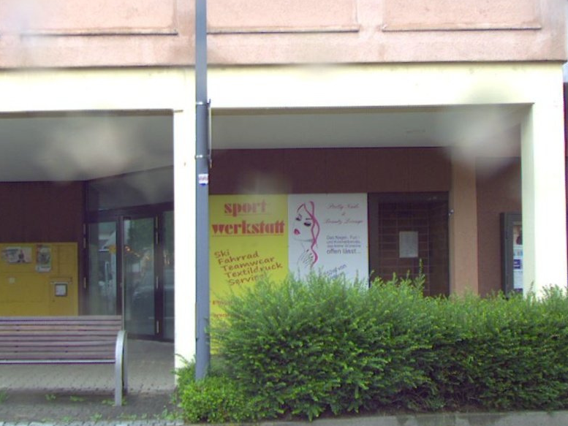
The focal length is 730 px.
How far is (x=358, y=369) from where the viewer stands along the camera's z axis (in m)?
6.42

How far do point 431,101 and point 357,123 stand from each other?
4.30ft

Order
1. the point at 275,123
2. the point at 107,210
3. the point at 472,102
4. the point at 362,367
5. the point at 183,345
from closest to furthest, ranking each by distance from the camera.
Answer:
the point at 362,367 → the point at 183,345 → the point at 472,102 → the point at 275,123 → the point at 107,210

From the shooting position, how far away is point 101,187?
600 inches

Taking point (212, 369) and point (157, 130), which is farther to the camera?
point (157, 130)

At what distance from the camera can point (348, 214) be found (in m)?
11.0

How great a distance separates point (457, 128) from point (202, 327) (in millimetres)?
5151

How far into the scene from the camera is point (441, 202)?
460 inches

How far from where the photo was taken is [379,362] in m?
6.50

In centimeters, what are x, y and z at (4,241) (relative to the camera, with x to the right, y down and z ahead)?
(-539, 51, 1345)

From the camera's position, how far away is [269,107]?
835 cm

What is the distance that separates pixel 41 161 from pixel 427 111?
20.4 ft

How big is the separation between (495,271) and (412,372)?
496 centimetres

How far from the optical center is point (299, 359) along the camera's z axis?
6.35 m

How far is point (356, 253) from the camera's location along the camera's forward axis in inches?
433

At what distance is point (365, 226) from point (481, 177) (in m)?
1.82

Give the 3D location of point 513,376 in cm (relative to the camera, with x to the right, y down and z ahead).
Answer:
(209, 146, 694)

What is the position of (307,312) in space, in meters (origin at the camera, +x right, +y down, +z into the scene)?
(0.20, 0.84, 6.44)

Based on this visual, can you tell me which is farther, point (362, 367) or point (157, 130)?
point (157, 130)

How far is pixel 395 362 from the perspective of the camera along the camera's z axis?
6.58 meters

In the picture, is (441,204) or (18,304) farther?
(18,304)

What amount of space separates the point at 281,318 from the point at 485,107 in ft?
12.8

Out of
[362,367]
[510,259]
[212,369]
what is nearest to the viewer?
[362,367]
